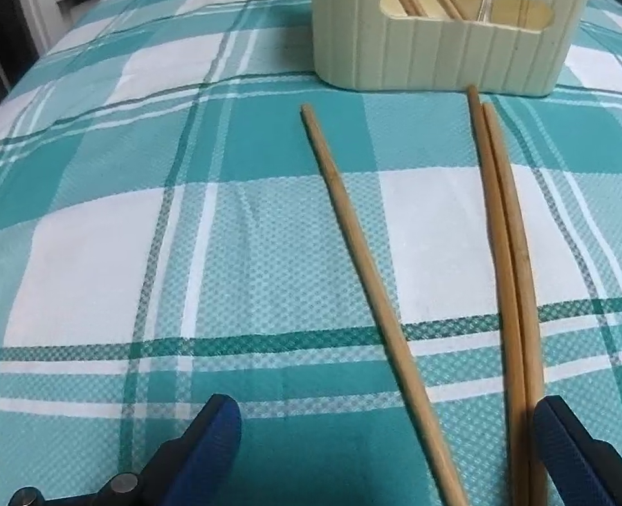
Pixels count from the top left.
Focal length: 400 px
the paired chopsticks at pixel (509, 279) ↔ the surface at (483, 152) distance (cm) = 7
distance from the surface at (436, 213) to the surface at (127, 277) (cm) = 13
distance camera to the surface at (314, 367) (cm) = 12
